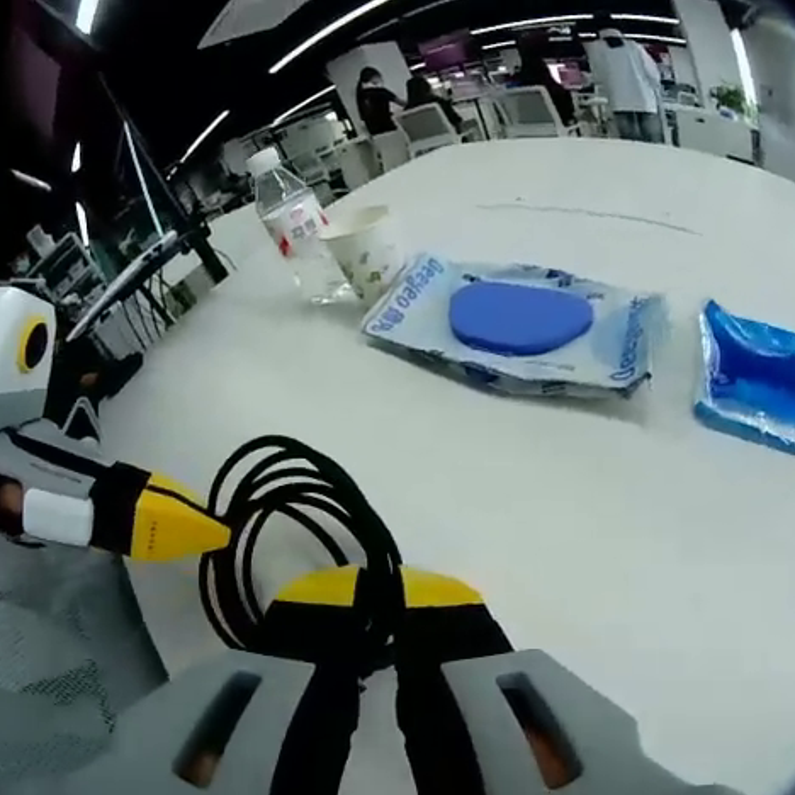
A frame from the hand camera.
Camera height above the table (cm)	16
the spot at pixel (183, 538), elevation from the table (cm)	7
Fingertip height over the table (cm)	3
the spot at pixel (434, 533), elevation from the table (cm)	0
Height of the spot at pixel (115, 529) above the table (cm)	9
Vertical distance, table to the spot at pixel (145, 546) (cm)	8
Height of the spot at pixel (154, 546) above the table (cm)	7
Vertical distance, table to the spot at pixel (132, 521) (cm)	9
